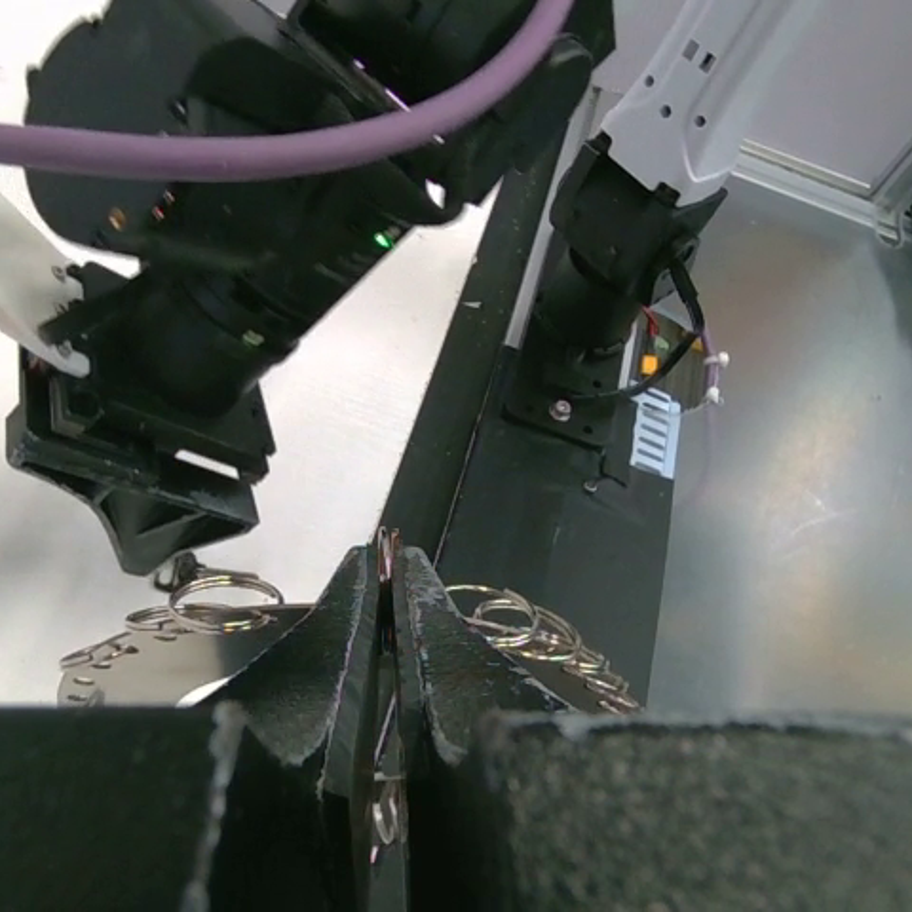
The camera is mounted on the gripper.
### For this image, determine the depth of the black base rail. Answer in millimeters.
489 mm

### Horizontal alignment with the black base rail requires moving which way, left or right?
Right

